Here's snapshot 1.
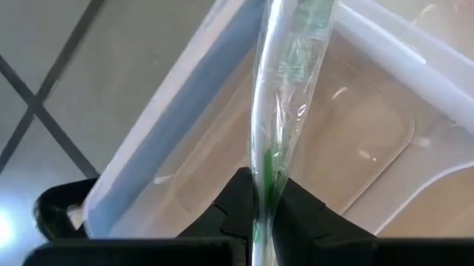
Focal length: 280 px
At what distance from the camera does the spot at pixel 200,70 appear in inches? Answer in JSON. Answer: {"result_in": 6.5}
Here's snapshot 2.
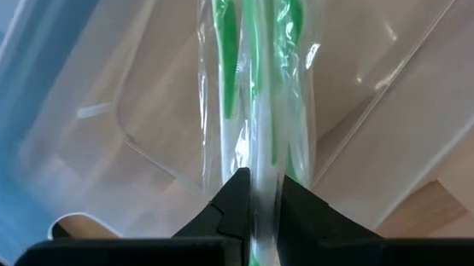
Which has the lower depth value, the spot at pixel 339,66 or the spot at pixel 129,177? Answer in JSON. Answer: {"result": "spot at pixel 339,66"}
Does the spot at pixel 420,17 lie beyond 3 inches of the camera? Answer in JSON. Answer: {"result": true}
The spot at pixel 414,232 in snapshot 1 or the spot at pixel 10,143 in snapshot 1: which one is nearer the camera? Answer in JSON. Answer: {"result": "spot at pixel 414,232 in snapshot 1"}
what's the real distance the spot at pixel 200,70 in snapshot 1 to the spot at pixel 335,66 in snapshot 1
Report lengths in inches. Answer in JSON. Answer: {"result_in": 3.9}
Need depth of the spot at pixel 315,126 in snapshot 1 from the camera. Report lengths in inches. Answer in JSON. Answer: {"result_in": 8.0}
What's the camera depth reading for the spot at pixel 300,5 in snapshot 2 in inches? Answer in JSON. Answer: {"result_in": 4.7}
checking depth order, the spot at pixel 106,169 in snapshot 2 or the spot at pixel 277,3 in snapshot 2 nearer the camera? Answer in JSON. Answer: {"result": "spot at pixel 277,3 in snapshot 2"}
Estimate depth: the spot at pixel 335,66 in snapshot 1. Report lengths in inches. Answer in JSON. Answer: {"result_in": 7.8}
